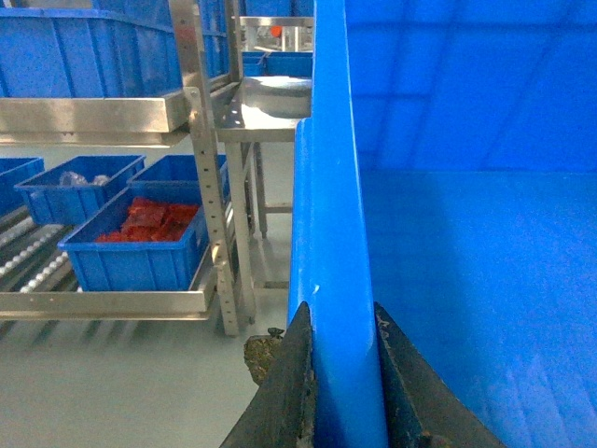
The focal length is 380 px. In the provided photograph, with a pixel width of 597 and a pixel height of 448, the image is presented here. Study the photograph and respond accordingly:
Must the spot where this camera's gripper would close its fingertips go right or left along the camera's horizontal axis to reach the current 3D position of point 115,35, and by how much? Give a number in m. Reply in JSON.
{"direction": "left", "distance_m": 0.396}

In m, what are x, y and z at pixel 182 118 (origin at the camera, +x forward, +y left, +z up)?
(0.921, 0.307, 0.279)

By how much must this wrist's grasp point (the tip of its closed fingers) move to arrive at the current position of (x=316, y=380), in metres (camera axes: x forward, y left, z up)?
(-0.020, 0.007, -0.009)

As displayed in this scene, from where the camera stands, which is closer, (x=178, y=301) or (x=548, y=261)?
(x=548, y=261)

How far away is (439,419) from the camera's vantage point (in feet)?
0.21

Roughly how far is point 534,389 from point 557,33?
0.22 m

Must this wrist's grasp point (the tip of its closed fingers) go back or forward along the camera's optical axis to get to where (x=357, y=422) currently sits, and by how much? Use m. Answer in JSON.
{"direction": "back", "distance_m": 0.028}

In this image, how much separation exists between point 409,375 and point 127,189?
1456 mm

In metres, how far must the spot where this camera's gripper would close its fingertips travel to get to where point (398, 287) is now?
0.18

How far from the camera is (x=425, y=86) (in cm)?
23.8

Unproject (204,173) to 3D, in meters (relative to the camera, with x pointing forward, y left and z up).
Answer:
(1.007, 0.274, 0.156)

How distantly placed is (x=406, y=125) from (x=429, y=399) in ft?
0.79

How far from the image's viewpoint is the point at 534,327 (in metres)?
0.25

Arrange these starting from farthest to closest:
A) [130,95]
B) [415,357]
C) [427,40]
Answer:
[130,95] → [427,40] → [415,357]

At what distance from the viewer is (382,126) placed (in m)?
0.28

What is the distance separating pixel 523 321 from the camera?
0.26 m

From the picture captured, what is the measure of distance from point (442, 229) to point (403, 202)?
0.123 feet

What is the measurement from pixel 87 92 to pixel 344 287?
88.8 centimetres

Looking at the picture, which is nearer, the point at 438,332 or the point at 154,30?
the point at 438,332

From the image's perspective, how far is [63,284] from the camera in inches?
44.86

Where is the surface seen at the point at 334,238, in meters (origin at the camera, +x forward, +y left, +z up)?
(0.101, -0.007, -0.002)

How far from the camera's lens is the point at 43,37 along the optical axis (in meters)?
0.73

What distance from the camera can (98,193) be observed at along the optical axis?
1398mm

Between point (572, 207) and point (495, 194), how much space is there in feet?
0.20

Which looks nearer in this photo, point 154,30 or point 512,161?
point 512,161

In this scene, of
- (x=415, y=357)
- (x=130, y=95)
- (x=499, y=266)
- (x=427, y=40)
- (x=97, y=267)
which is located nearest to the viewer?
(x=415, y=357)

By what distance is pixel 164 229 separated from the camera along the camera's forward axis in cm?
123.0
